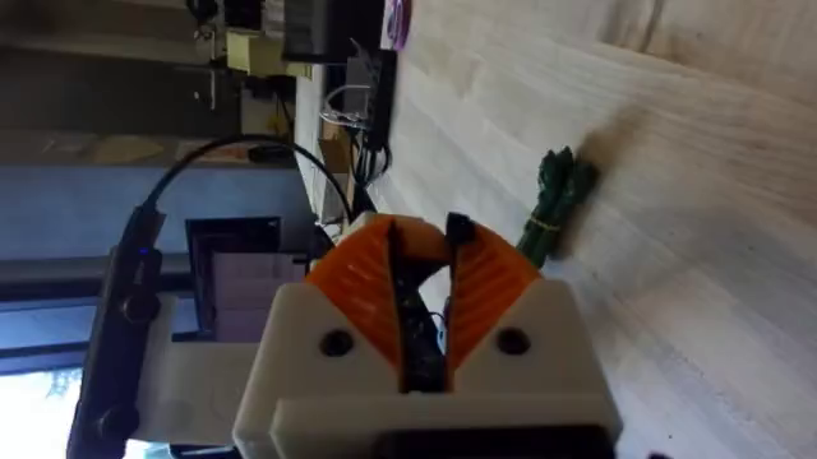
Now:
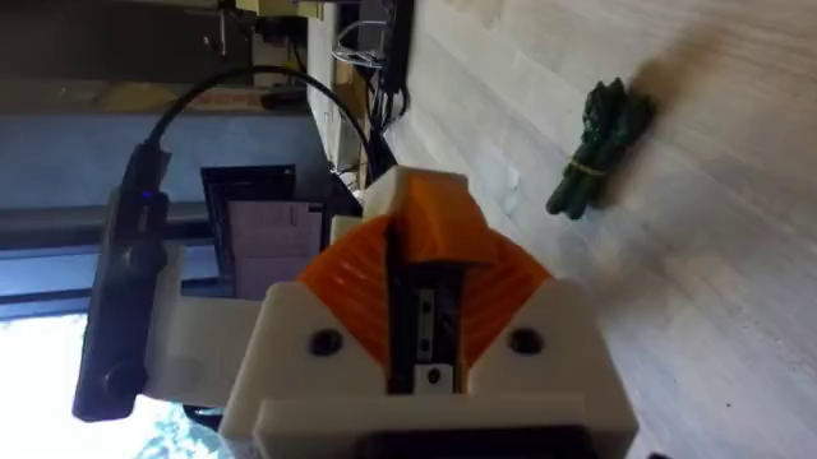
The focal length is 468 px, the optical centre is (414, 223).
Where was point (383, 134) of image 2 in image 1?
[366, 188]
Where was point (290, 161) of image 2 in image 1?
[275, 213]
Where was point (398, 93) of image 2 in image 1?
[381, 151]
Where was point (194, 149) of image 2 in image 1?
[180, 201]
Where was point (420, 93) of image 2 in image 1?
[401, 152]
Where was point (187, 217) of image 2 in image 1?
[168, 268]
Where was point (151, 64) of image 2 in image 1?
[141, 118]
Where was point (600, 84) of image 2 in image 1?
[550, 152]
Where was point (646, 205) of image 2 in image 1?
[594, 257]
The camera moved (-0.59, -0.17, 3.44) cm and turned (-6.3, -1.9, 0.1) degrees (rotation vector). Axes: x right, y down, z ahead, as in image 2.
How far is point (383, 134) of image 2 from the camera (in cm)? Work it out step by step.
Same point in image 1: (366, 188)
Lens distortion: small
Corrected for the turn = (366, 188) rotated by (6.3, 1.9, -0.1) degrees = (381, 136)
Disparity in x = 381 - 383 = -2 px, too small to triangulate
Estimated depth: about 84.4 cm
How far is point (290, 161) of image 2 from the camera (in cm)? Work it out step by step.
Same point in image 1: (275, 213)
Lens distortion: small
Corrected for the turn = (275, 213) rotated by (6.3, 1.9, -0.1) degrees = (291, 162)
Disparity in x = 291 - 290 = 1 px, too small to triangulate
Estimated depth: about 305.0 cm
